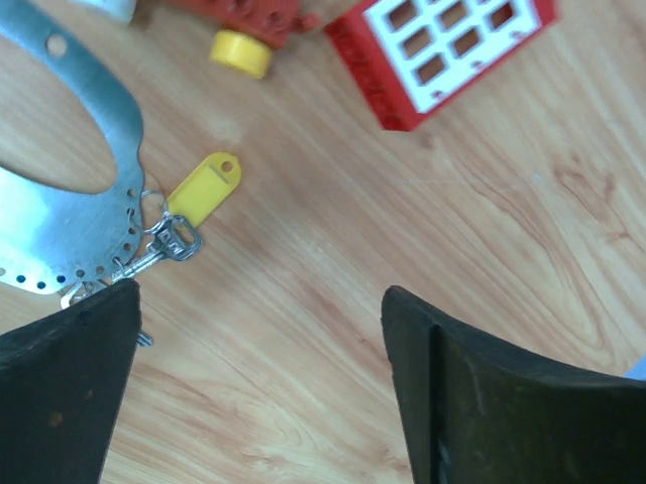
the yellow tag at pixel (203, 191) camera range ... 222 mm
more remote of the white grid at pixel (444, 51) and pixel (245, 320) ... Pixel (245, 320)
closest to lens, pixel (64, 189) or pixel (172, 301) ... Pixel (64, 189)
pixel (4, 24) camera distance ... 177 mm
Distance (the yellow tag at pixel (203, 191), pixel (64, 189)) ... 69 mm
